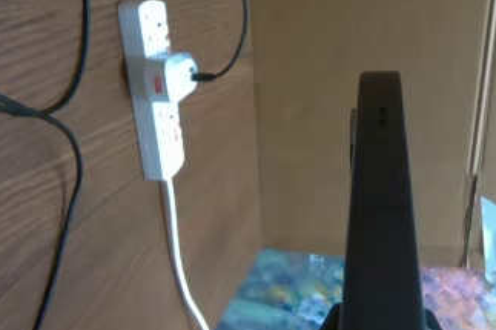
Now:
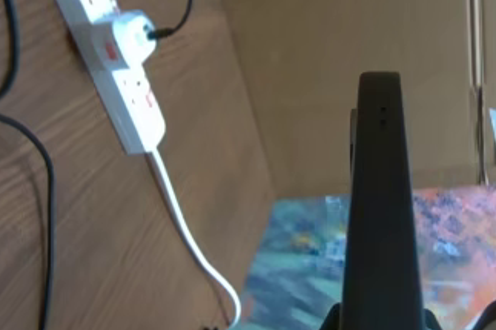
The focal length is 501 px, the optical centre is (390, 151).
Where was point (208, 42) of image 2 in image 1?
[234, 89]
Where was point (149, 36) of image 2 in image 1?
[192, 77]
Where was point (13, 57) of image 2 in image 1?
[77, 75]
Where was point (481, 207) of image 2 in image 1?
[458, 290]
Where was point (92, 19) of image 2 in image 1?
[148, 54]
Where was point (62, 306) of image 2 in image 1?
[57, 310]
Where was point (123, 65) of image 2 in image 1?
[165, 98]
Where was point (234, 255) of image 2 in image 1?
[214, 295]
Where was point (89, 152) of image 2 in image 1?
[115, 171]
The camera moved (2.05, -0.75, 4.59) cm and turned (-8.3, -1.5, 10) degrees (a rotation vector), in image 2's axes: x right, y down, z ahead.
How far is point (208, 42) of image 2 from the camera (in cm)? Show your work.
Same point in image 1: (234, 89)
Lens distortion: small
Without the rotation = (234, 89) rotated by (8.3, 1.5, -10) degrees = (230, 42)
Disparity in x = 230 − 208 = 22 px
Pixels from centre = 230 − 390 = -160 px
Depth = (focal length × move right − pixels from centre × move ahead) / disparity = (501 × 2.05 − (-160) × 4.59) / 22 = (1027.05 − (-734.4)) / 22 = 1761.45 / 22 = 80.1 cm
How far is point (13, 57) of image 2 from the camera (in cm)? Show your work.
Same point in image 1: (77, 75)
Lens distortion: too large to triangulate
Depth ≈ 41.0 cm
